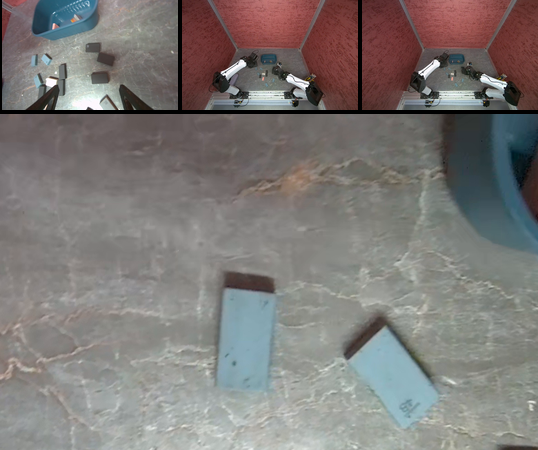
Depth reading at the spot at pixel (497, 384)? That's 0.232 meters.
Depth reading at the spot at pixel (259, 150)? That's 0.220 meters.
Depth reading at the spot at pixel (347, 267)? That's 0.225 meters.
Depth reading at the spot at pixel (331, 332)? That's 0.226 meters.
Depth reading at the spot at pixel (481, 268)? That's 0.228 meters.
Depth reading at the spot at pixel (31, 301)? That's 0.217 meters.
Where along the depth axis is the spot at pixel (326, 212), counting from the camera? Roughly 0.223 meters from the viewpoint.
